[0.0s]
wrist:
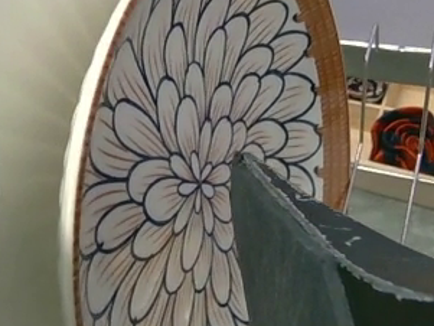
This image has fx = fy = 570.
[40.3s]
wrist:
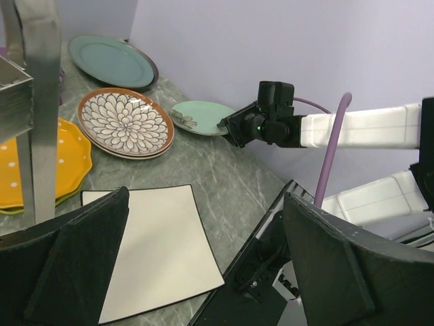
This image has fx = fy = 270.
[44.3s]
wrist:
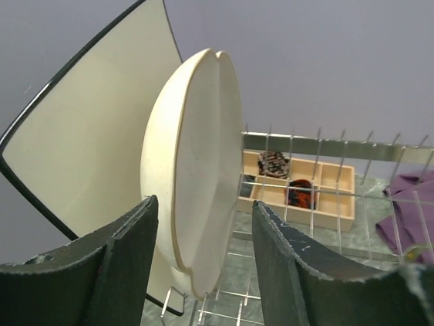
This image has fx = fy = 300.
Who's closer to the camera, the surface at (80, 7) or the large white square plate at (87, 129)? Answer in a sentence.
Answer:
For the surface at (80, 7) versus the large white square plate at (87, 129), closer to the camera is the large white square plate at (87, 129).
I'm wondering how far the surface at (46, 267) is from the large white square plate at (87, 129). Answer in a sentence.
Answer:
The direct distance between the large white square plate at (87, 129) and the surface at (46, 267) works out to 14.5 cm.
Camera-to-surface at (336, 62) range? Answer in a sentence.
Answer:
The distance between the lens and the surface at (336, 62) is 64.3 cm.
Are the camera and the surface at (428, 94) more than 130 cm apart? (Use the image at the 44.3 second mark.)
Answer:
no
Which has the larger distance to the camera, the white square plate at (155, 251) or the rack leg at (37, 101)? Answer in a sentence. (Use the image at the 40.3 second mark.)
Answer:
As for the white square plate at (155, 251) and the rack leg at (37, 101), the farther away is the white square plate.
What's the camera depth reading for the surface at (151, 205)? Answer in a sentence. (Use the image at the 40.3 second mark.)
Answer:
The estimated depth of the surface at (151, 205) from the camera is 51.4 cm.
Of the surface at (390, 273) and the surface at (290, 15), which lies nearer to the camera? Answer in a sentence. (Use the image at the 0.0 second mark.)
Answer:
Of the surface at (390, 273) and the surface at (290, 15), the shallower in depth is the surface at (390, 273).
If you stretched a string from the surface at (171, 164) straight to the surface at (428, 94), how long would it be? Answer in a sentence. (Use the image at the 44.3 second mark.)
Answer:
Between the surface at (171, 164) and the surface at (428, 94), the distance is 64.8 cm.
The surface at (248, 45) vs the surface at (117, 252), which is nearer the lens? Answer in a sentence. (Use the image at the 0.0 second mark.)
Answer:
Checking the surface at (248, 45) against the surface at (117, 252), the one with less depth is the surface at (117, 252).
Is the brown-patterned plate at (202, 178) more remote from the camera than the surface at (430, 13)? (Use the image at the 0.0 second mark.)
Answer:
no
